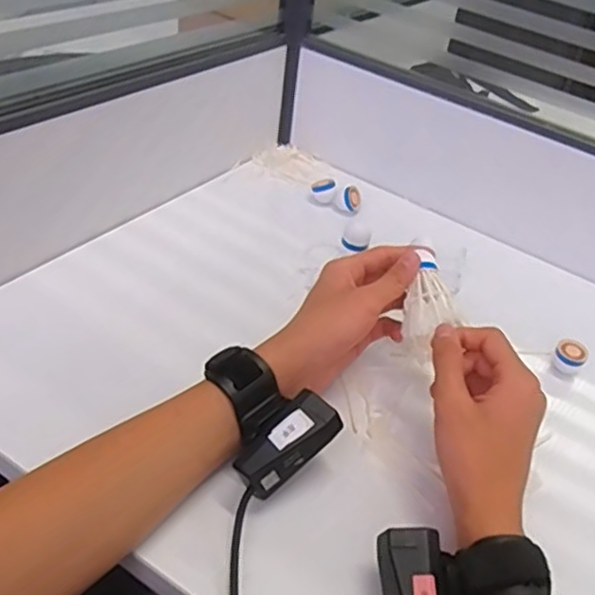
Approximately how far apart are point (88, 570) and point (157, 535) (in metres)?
0.050

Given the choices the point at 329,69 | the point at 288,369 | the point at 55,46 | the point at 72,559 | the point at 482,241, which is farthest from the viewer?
the point at 329,69

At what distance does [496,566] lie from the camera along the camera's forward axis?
34.5cm

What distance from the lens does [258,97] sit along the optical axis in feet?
2.440

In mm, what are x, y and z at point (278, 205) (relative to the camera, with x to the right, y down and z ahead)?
(-20, -101, 723)

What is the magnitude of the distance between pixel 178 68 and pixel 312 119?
20.7cm

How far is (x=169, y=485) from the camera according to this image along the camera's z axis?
15.79 inches

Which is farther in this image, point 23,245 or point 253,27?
point 253,27

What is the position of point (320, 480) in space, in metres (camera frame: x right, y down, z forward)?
(0.016, 0.124, 0.451)

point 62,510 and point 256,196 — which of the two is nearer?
point 62,510

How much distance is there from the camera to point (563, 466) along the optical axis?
0.481 meters

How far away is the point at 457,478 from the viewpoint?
0.396 meters

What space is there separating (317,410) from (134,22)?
0.386m

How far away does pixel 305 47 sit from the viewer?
29.56 inches

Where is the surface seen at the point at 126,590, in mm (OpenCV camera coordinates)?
(-258, 447, 1043)

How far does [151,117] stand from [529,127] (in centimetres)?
36.9

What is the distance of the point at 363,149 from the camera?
77.2cm

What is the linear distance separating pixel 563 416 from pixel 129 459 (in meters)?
0.339

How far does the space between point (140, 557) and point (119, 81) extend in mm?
390

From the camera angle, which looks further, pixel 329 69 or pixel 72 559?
pixel 329 69

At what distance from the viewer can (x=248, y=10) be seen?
0.710m

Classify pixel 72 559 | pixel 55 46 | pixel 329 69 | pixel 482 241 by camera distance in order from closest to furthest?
1. pixel 72 559
2. pixel 55 46
3. pixel 482 241
4. pixel 329 69

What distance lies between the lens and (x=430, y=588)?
1.162 feet
